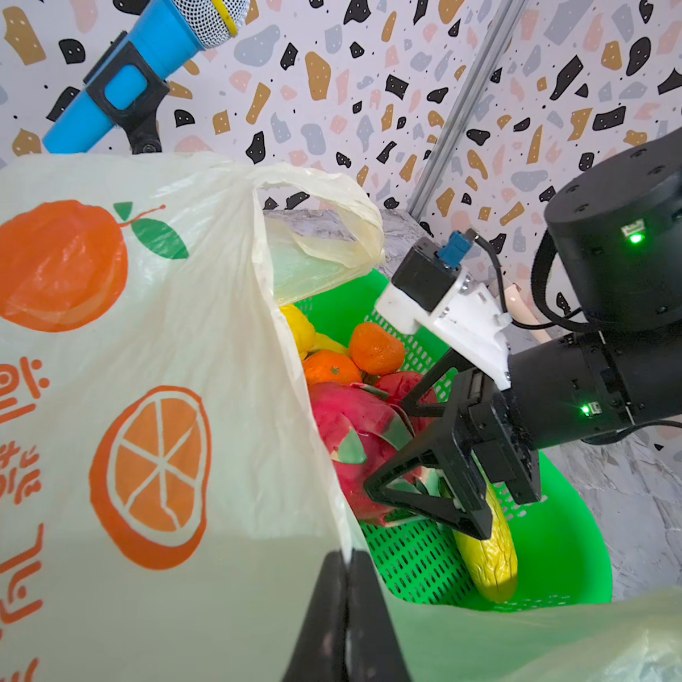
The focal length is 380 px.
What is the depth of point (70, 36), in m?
0.37
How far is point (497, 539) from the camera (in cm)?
31.6
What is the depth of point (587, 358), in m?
0.20
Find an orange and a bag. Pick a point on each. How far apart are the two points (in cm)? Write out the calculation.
Orange: at (375, 349), depth ~ 37.3 cm
Bag: at (76, 361), depth ~ 16.8 cm
Gap across the image ~ 14.5 cm
Depth gap = 37.3 - 16.8 = 20.5 cm
Total distance = sqrt(gap across the image**2 + depth gap**2) = sqrt(14.5**2 + 20.5**2) = 25.1 cm
